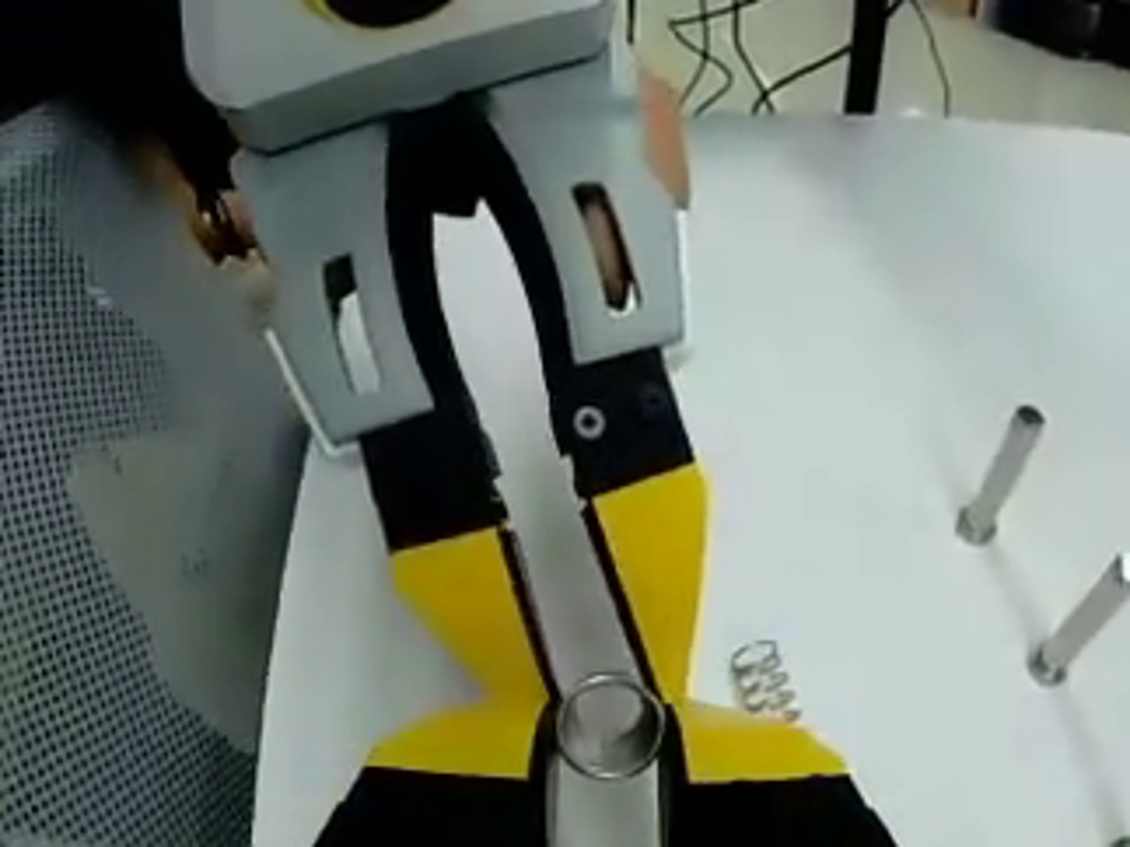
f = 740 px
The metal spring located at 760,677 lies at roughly 21.0 cm from the camera.
